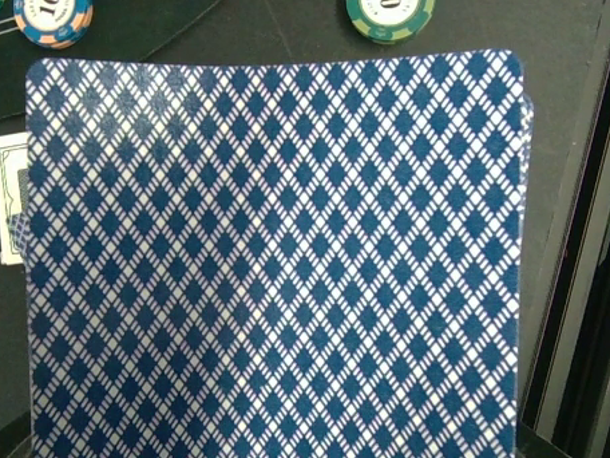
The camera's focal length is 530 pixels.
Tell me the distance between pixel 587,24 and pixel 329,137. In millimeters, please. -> 233 millimeters
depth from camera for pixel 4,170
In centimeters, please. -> 24.9 centimeters
